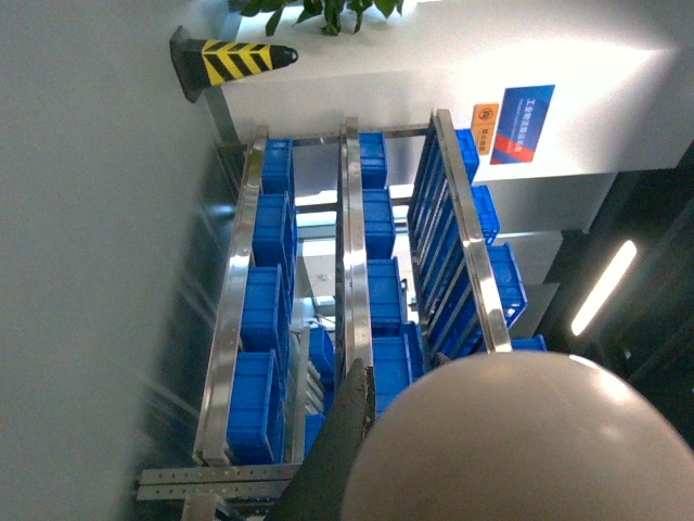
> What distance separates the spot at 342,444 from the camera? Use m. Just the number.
0.084
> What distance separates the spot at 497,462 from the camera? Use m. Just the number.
0.067
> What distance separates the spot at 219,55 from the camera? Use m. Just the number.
2.186
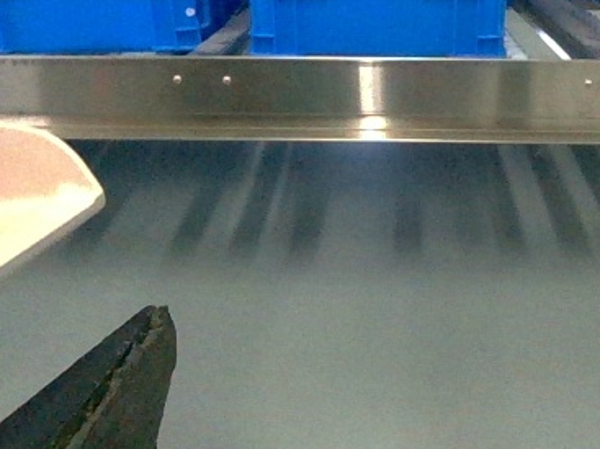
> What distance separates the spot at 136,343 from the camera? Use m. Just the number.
0.091
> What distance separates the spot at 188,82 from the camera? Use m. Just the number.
0.755
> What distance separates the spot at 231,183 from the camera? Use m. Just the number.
1.244
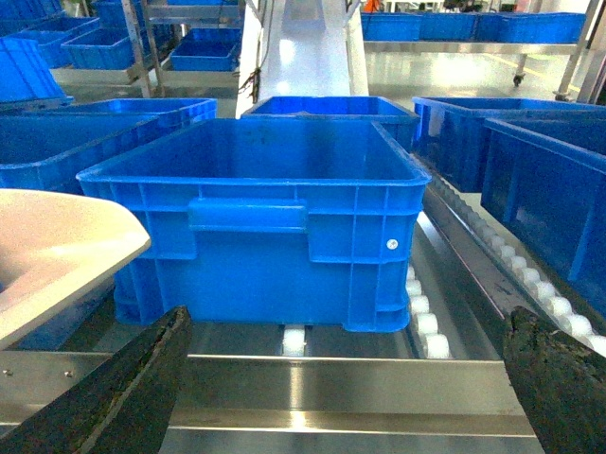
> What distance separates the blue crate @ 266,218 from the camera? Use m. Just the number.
0.324
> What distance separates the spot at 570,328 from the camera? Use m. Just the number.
0.417
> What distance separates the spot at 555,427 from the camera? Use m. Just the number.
0.080
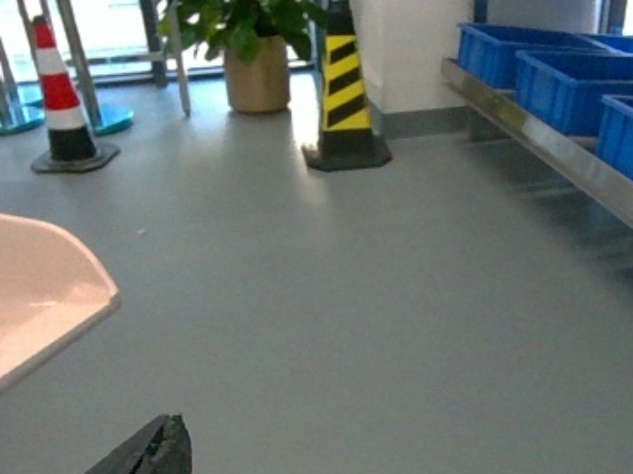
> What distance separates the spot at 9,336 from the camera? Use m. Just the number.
0.271
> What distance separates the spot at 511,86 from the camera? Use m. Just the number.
2.347
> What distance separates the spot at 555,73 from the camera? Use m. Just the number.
1.998
